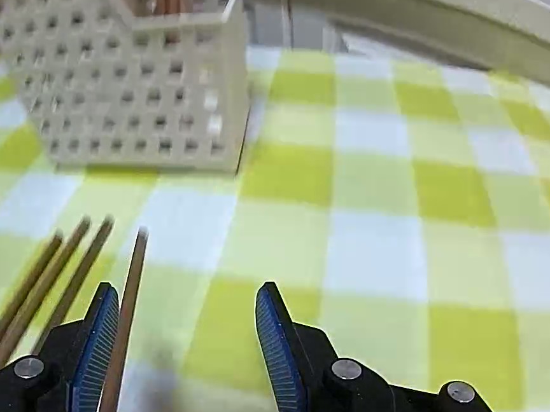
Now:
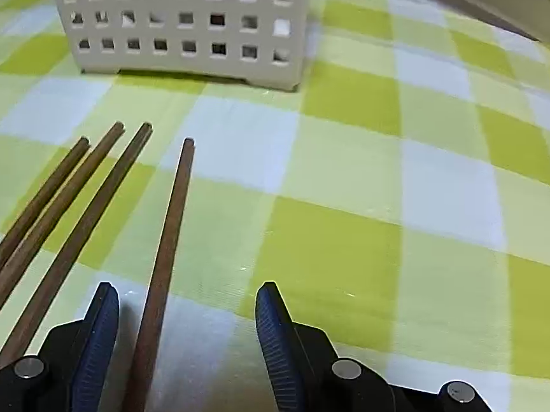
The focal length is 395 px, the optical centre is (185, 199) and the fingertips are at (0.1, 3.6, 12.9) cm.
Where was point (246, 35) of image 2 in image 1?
[185, 133]
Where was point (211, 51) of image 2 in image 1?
[159, 148]
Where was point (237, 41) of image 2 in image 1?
[179, 138]
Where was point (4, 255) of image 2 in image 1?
[0, 334]
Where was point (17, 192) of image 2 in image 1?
[7, 281]
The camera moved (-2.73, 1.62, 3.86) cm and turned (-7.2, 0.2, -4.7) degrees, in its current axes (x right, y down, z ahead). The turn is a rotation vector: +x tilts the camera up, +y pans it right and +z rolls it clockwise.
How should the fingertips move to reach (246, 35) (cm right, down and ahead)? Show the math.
Match in image 1: (185, 133)
Lens distortion: noticeable, but triangulation still works here
Corrected for the turn = (185, 133) rotated by (7.2, -0.2, 4.7) degrees = (191, 81)
Parallax in x = 191 - 246 = -55 px
Pixels from centre = 191 - 185 = 6 px
Depth = (focal length · move right - pixels from centre · move ahead) / parallax = (395 · (-2.73) - 6 · 3.86) / (-55) = (-1078.35 - 23.16) / (-55) = -1101.51 / (-55) = 20.0 cm
Right of the camera ≈ 3.3 cm
Down from the camera ≈ -8.9 cm
Offset = (right, down, depth) - fingertips = (3.3, -8.9, 20.0) - (0.1, 3.6, 12.9) = (3.2, -12.5, 7.1) cm
Would the fingertips close on that exact spot? no
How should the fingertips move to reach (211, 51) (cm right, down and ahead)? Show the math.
Match in image 1: (159, 148)
Lens distortion: small
Corrected for the turn = (159, 148) rotated by (7.2, -0.2, 4.7) degrees = (163, 94)
Parallax in x = 163 - 211 = -48 px
Pixels from centre = 163 - 185 = -22 px
Depth = (focal length · move right - pixels from centre · move ahead) / parallax = (395 · (-2.73) - (-22) · 3.86) / (-48) = (-1078.35 - (-84.92)) / (-48) = -993.43 / (-48) = 20.7 cm
Right of the camera ≈ 1.4 cm
Down from the camera ≈ -8.2 cm
Offset = (right, down, depth) - fingertips = (1.4, -8.2, 20.7) - (0.1, 3.6, 12.9) = (1.3, -11.8, 7.8) cm
Would the fingertips close on that exact spot? no
